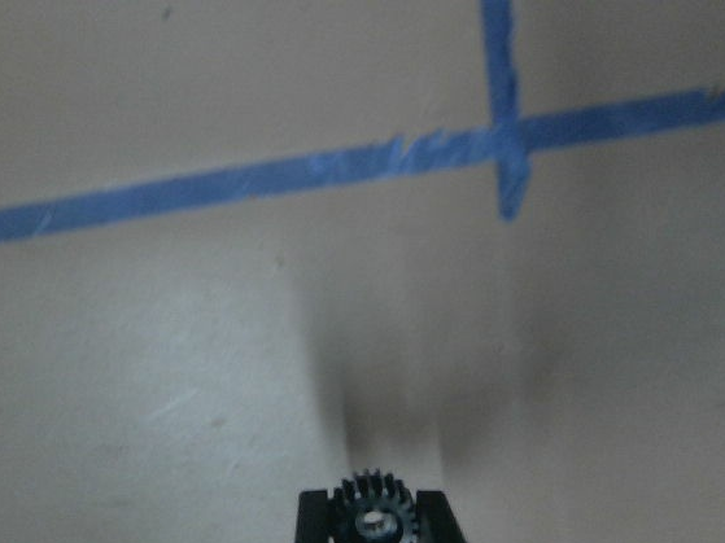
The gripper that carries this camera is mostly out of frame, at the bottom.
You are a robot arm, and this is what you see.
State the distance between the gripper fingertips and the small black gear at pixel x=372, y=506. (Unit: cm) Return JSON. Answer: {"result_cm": 1.5}
